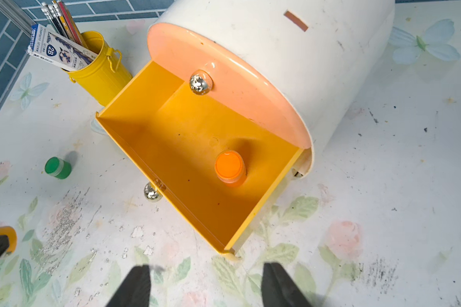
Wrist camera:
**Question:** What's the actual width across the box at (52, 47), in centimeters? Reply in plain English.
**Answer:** A gripper closing on the box at (52, 47) needs an opening of about 4.8 centimeters.

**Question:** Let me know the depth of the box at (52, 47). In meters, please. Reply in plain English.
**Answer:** Relative to the camera, the box at (52, 47) sits at a depth of 0.431 meters.

